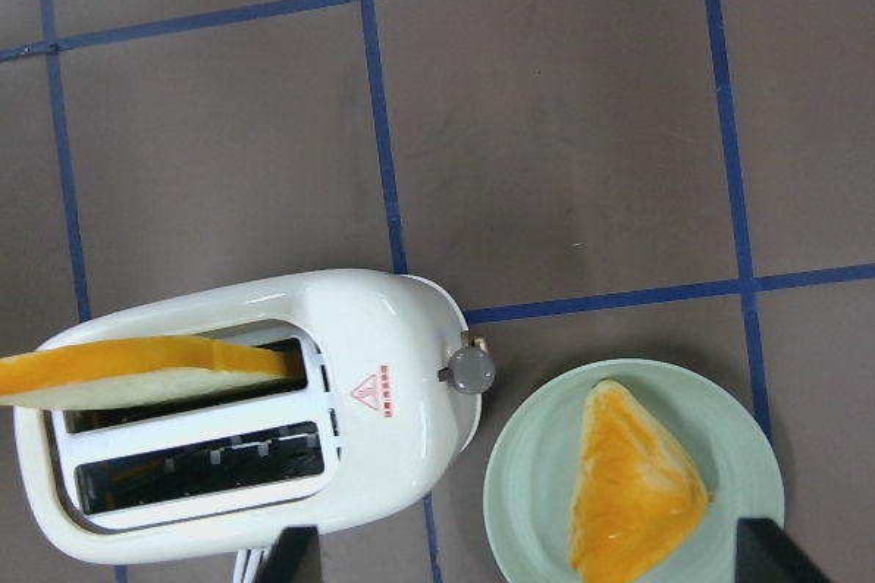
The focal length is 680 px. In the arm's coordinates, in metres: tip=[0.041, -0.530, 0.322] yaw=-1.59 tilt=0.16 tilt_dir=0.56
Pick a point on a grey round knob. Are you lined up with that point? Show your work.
Grey round knob: pixel (472, 369)
Where the gripper would land: (533, 381)
Offset right in the image ≈ -0.029 m
Offset up in the image ≈ 0.022 m
Image right, in the arm's axes = (cos(yaw), sin(yaw)) = (cos(-1.59), sin(-1.59)) = (-0.019, -1.000)
Image up, in the arm's axes = (-sin(yaw), cos(yaw)) = (1.000, -0.019)
Move = offset right × image right + offset up × image up = -0.029 × (-0.019, -1.000) + 0.022 × (1.000, -0.019) = (0.023, 0.029) m
Target = tip + move = (0.041, -0.530) + (0.023, 0.029) = (0.064, -0.501) m
Distance to move = √(0.023² + 0.029²) = 0.037 m
Lined up (within 0.02 m)? 0.037 ≥ 0.02, so no
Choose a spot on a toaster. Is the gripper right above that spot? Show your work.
Toaster: pixel (184, 479)
Where the gripper would land: (533, 381)
Offset right in the image ≈ -0.197 m
Offset up in the image ≈ -0.040 m
Image right, in the arm's axes = (cos(yaw), sin(yaw)) = (cos(-1.59), sin(-1.59)) = (-0.019, -1.000)
Image up, in the arm's axes = (-sin(yaw), cos(yaw)) = (1.000, -0.019)
Move = offset right × image right + offset up × image up = -0.197 × (-0.019, -1.000) + (-0.040) × (1.000, -0.019) = (-0.036, 0.198) m
Target = tip + move = (0.041, -0.530) + (-0.036, 0.198) = (0.005, -0.332) m
Distance to move = √((-0.036)² + 0.198²) = 0.201 m
Lined up (within 0.02 m)? 0.201 ≥ 0.02, so no
